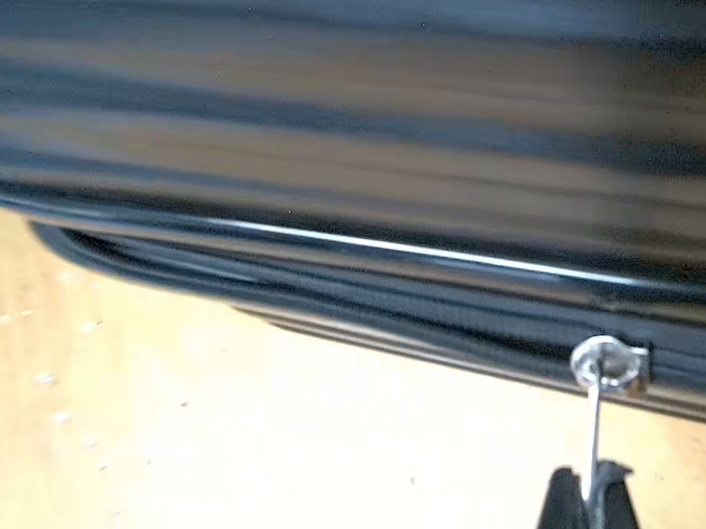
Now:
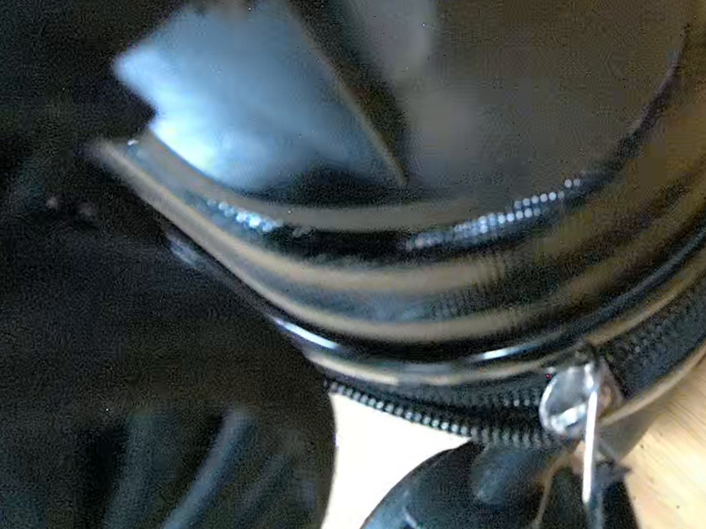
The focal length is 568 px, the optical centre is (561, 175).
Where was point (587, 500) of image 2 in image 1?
on the gripper
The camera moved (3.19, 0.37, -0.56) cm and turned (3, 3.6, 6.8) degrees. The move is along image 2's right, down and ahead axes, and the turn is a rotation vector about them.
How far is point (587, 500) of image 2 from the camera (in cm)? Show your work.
Same point in image 1: it moves with the camera, so can't triangulate
Depth by eye: about 8.3 cm
